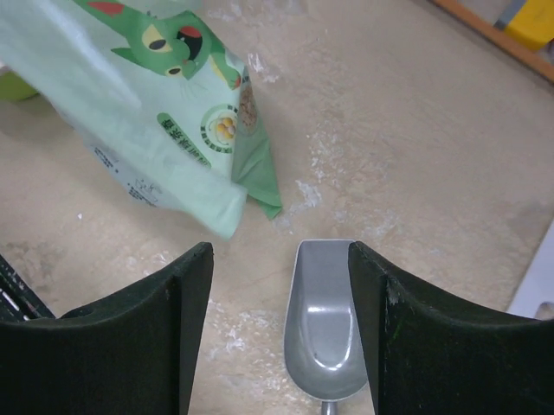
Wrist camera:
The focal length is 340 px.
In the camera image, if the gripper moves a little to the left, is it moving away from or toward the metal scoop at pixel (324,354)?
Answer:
away from
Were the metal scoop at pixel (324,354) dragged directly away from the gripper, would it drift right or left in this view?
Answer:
right
